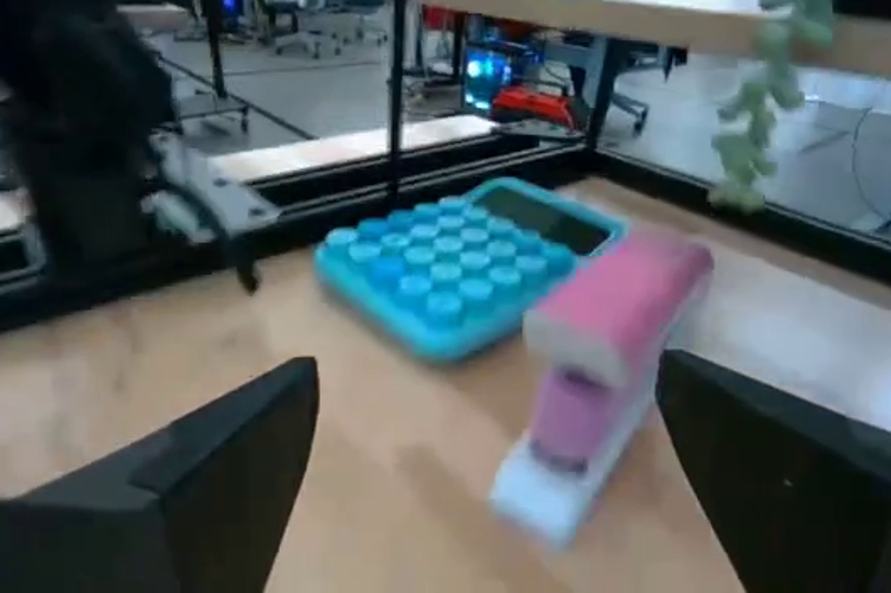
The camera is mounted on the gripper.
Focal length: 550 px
(1) If the picture were mirrored vertically, on which side of the teal calculator would the pink stapler show up, right or left?
Solution: right
(2) Reading across the image the way English is read, which one comes earlier, the pink stapler or the teal calculator?
Solution: the teal calculator
(3) Cutting a taut straight cable from the camera to each object, which object, the pink stapler or the teal calculator, gets the shorter cable?
Solution: the pink stapler
(4) Is `depth(the teal calculator) - depth(the pink stapler)` negative or positive?
Solution: positive
